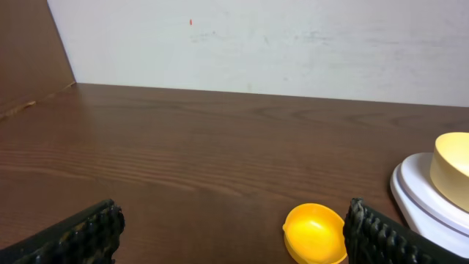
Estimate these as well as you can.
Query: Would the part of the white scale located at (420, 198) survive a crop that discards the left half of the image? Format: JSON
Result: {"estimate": "yes"}
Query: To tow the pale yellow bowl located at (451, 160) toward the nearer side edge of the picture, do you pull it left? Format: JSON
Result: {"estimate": "no"}
